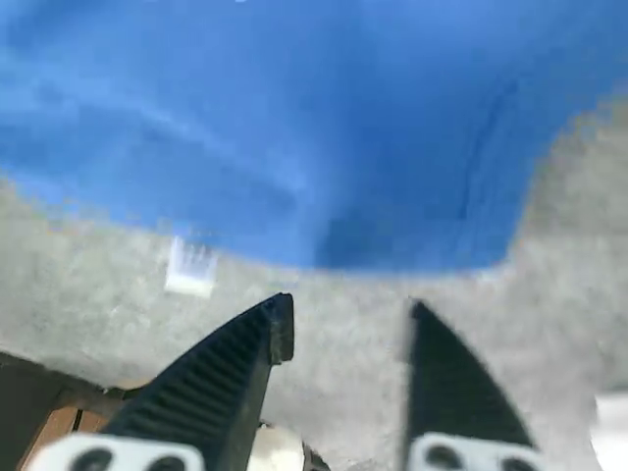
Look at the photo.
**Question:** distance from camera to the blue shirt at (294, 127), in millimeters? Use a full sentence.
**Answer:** The camera is separated from the blue shirt at (294, 127) by 119 mm.

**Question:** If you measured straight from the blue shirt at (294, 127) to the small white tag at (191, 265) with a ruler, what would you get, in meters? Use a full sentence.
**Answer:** The Euclidean distance from the blue shirt at (294, 127) to the small white tag at (191, 265) measures 0.075 m.

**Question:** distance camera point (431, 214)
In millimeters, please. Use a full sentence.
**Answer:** From the lens, point (431, 214) is about 133 mm away.

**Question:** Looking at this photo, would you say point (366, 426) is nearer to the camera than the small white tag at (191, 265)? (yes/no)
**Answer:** No

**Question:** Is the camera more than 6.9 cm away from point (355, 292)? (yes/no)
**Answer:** Yes

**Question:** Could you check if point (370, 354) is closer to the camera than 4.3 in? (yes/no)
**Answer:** No

